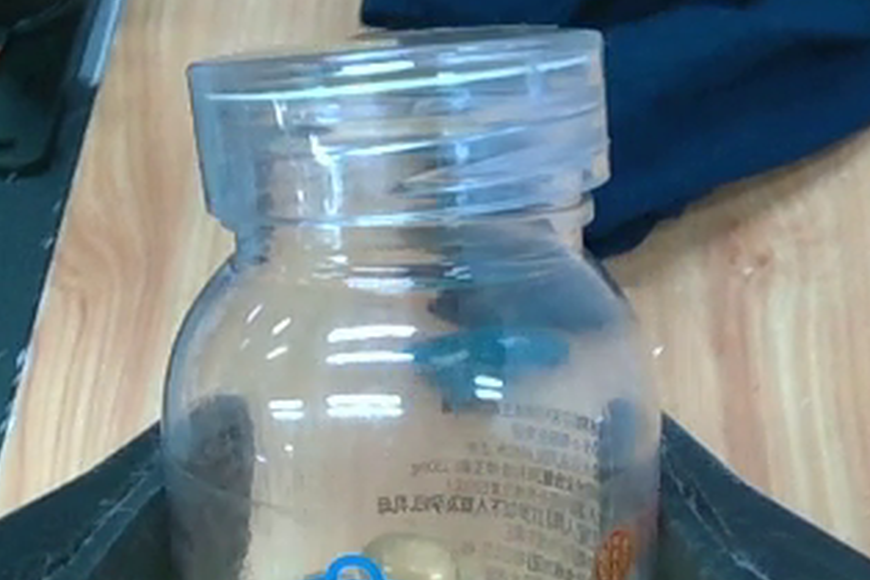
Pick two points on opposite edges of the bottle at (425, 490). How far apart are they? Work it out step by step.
Actual size ≈ 4.7 cm
Opposite edges: (169, 490), (655, 490)
Apparent size = 655 - 169 = 486 px
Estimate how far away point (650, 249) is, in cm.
42.1
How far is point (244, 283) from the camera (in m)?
0.10
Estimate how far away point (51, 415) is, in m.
0.39
